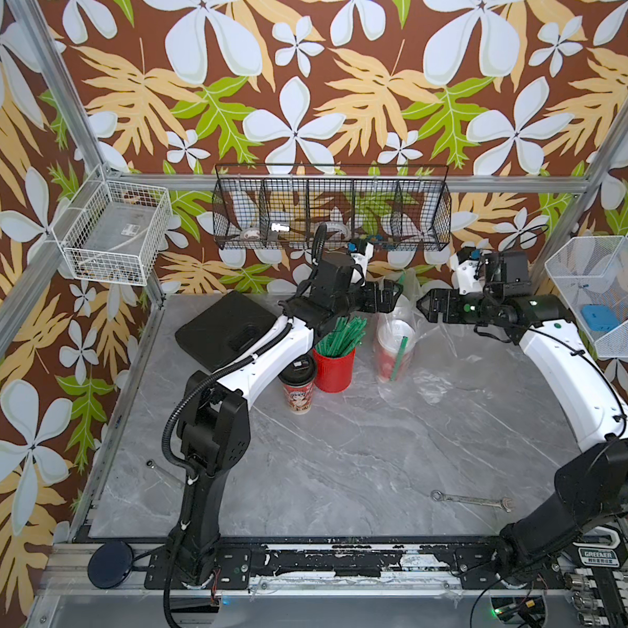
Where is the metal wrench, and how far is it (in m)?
(437, 495), 0.849 m
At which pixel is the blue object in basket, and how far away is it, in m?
(601, 317), 0.815 m
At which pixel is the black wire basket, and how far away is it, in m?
(283, 206), 1.011 m
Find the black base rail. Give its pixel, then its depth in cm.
(249, 563), 75.9 cm
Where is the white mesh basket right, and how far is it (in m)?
(624, 298), 0.852 m
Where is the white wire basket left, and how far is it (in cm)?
(109, 230), 88.0 cm
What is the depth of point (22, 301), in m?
0.659
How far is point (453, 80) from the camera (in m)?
0.784
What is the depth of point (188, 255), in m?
1.143
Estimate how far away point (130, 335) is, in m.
1.107
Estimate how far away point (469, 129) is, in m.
0.862
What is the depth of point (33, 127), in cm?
73.0
